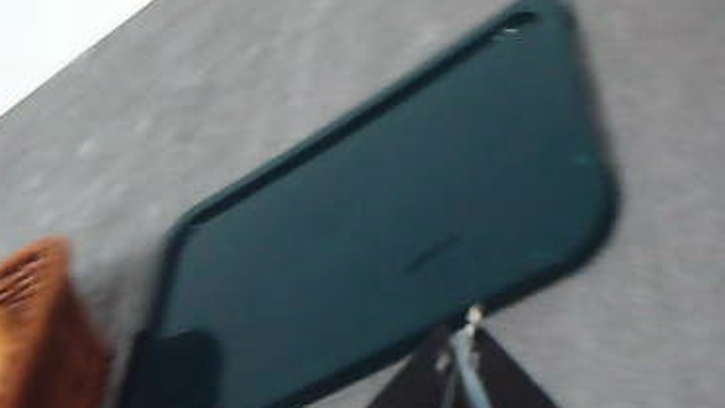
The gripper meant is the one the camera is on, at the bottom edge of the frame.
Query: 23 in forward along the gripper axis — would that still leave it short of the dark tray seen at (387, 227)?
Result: Nope
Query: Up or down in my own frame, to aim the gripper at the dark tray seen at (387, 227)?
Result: Down
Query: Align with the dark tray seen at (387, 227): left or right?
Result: Left
